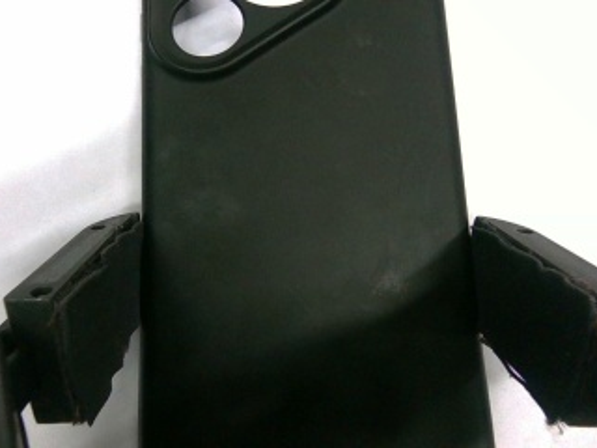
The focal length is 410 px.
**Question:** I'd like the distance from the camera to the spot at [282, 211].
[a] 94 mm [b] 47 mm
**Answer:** a

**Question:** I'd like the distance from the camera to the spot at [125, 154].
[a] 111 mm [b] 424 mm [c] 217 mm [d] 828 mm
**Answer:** a

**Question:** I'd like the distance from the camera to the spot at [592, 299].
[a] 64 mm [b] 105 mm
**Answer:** a

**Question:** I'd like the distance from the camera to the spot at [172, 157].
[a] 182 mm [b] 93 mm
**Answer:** b

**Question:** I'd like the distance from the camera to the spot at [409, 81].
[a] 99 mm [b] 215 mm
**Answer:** a

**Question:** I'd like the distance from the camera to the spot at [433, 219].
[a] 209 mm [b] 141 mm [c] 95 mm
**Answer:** c

